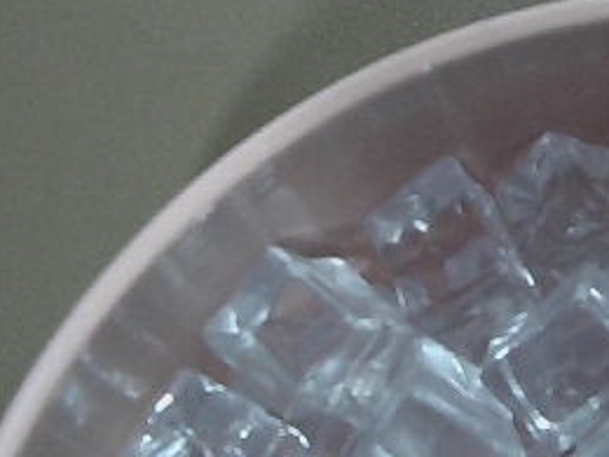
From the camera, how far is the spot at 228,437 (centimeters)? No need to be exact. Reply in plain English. The spot at 228,437 lies at roughly 18 cm from the camera.
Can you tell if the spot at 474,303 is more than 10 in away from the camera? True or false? false
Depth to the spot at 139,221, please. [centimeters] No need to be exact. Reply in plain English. The camera is separated from the spot at 139,221 by 23 cm.
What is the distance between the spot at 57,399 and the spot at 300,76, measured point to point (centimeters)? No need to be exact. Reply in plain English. distance from the spot at 57,399 to the spot at 300,76 is roughly 11 cm
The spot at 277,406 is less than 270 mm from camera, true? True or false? true
